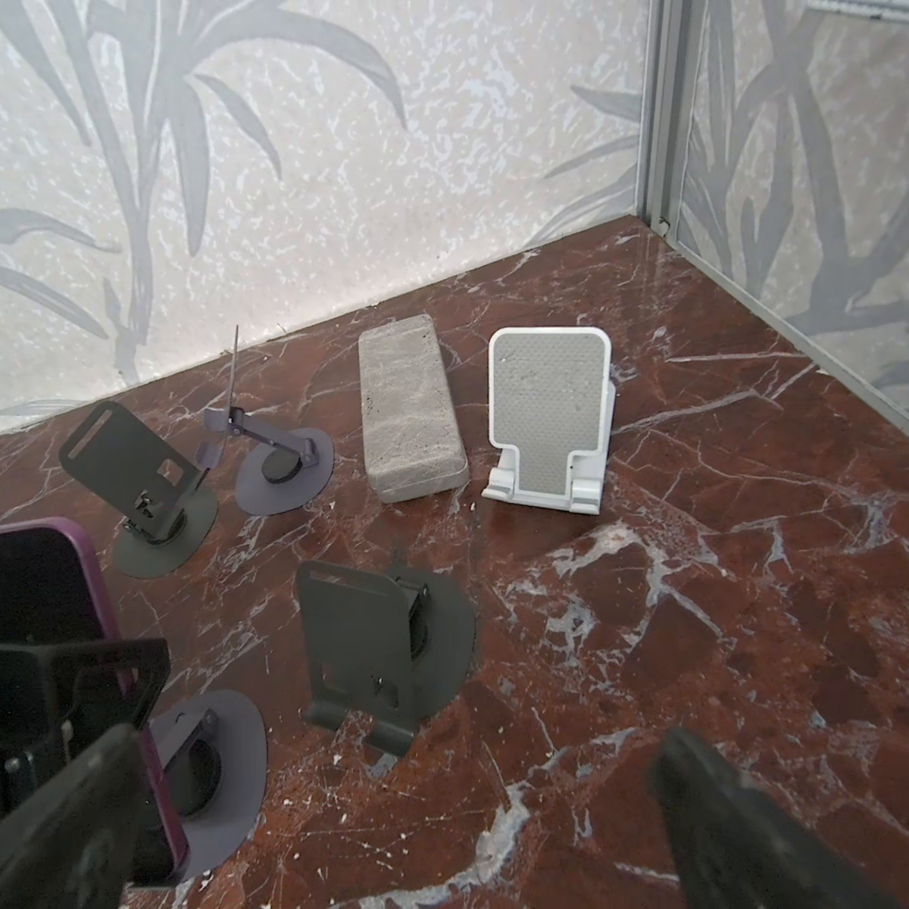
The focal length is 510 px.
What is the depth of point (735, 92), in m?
0.42
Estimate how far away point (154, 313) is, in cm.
55.2
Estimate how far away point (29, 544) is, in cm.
17.9
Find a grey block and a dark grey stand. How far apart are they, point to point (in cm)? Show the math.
Grey block: at (418, 465), depth ≈ 33.3 cm
Dark grey stand: at (388, 626), depth ≈ 22.8 cm
Offset in the image plane ≈ 6.9 cm
Depth offset = 33.3 - 22.8 = 10.5 cm
Straight-line distance = √(offset in the image plane² + depth offset²) = √(6.9² + 10.5²) = 12.6 cm
